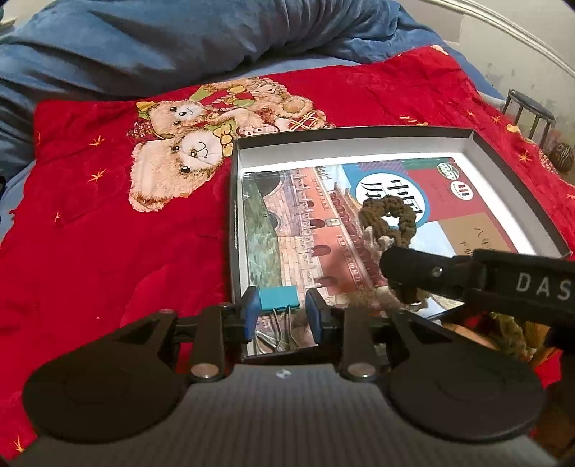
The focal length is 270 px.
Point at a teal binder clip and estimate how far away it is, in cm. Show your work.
Pixel: (279, 299)
Edge pixels: (278, 286), (279, 310)
Apparent size = √((279 − 278)² + (310 − 286)²) = 24 px
True size ≈ 1.6 cm
Depth = focal length × true size / apparent size = 270 × 1.6 / 24 = 18.0 cm
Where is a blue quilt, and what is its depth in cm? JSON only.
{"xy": [180, 47], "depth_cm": 40.6}
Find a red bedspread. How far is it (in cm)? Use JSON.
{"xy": [108, 252], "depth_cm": 21.1}
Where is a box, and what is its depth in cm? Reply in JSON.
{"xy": [359, 138], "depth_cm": 28.0}
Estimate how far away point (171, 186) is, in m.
0.273
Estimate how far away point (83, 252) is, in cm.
21.0
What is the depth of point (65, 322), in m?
0.161
